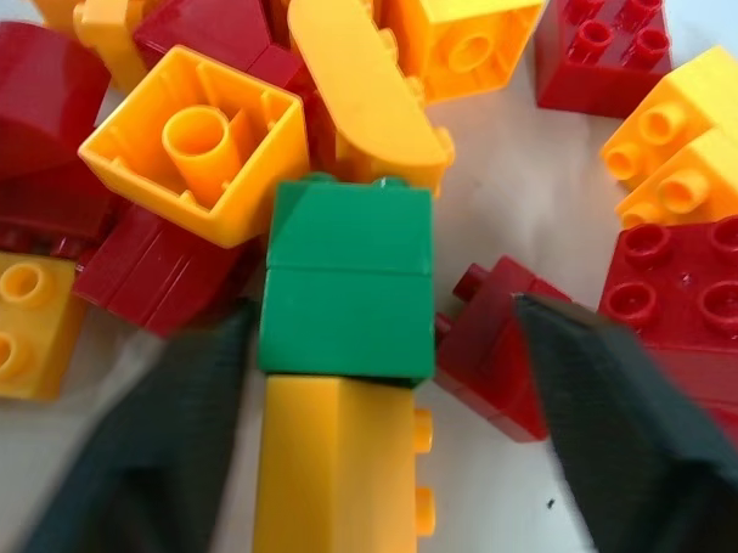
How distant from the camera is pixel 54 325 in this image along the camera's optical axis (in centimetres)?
9.8

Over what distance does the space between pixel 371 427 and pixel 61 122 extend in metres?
0.085

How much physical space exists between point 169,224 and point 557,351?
0.265 feet

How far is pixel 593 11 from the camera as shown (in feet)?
0.426

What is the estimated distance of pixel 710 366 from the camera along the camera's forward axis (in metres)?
0.086

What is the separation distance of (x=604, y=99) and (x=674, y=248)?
6.0 centimetres

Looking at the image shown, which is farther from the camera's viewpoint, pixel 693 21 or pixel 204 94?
pixel 693 21

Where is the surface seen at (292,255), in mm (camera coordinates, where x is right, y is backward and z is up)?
(-14, -89, 4)

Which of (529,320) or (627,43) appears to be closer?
(529,320)

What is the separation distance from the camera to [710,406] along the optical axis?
0.295 feet

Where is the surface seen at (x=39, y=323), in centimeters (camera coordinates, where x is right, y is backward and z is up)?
(-6.8, -9.8, -1.0)

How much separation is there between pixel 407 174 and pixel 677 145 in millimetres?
72

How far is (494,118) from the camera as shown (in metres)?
0.141

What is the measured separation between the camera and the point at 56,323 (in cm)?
9.9

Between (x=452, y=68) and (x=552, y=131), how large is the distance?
0.037 metres

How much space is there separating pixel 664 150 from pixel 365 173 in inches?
3.10

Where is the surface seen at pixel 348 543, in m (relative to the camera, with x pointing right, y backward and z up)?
(-0.003, -0.073, -0.041)

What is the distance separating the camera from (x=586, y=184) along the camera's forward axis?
13.5cm

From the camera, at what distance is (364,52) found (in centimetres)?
10.1

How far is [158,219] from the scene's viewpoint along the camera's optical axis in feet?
0.333

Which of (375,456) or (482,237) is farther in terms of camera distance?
(482,237)
